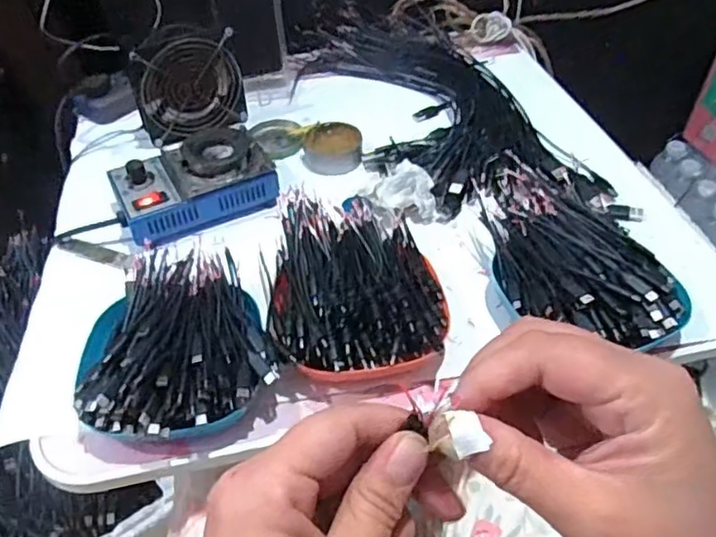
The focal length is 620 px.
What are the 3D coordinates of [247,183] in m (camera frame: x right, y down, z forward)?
(-0.108, -0.083, 0.608)

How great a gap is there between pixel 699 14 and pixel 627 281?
809 millimetres

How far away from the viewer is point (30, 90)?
79.8 cm

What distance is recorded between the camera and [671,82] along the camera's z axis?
1.128 meters

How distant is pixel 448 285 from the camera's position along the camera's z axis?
1.821 feet

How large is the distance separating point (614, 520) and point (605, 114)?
113.6 cm

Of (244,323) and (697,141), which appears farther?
(697,141)

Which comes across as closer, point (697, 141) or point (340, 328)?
point (340, 328)

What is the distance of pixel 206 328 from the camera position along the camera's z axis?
0.470 meters

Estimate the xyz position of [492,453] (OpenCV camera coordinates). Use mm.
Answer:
(46, 64, 215)

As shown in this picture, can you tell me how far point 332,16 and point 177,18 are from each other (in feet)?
0.669

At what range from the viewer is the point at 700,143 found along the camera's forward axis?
113.1cm

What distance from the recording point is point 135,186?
23.51 inches

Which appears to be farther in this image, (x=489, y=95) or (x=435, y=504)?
(x=489, y=95)

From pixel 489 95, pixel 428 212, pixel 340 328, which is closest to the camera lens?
pixel 340 328

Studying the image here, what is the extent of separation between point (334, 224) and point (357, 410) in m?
0.329

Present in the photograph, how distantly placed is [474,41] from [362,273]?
501mm

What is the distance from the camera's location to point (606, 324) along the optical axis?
460mm

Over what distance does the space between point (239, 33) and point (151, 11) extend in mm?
110

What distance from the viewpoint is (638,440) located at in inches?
8.15

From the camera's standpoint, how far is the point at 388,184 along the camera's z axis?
0.603 meters

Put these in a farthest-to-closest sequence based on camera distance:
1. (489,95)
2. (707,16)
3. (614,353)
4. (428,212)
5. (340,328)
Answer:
(707,16)
(489,95)
(428,212)
(340,328)
(614,353)

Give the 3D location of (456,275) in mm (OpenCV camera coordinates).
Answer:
(88, 7, 563)
